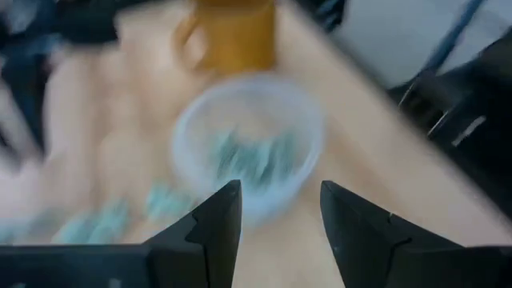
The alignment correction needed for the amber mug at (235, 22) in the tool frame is 35 mm left and 85 mm up.
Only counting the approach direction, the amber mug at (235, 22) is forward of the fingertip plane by 201 mm.
